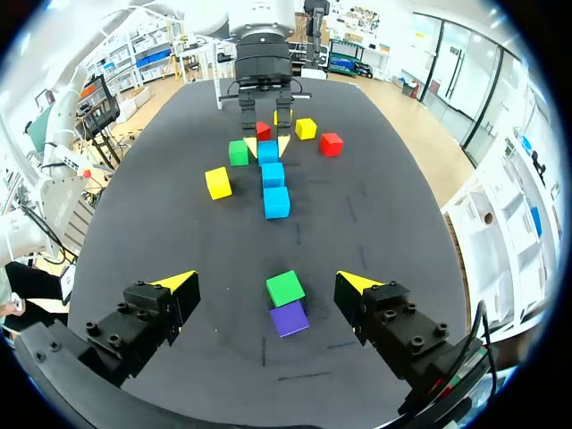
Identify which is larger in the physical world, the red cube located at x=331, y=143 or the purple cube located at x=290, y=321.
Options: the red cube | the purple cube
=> the red cube
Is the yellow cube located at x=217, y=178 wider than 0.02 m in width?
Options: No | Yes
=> Yes
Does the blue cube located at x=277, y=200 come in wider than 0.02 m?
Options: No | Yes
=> Yes
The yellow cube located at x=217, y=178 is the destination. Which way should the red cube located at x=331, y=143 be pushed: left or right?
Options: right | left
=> left
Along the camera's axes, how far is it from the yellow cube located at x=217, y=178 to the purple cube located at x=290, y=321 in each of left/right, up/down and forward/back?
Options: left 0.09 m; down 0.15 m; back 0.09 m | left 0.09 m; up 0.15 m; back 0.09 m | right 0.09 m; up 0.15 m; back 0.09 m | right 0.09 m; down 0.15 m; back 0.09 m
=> right 0.09 m; down 0.15 m; back 0.09 m
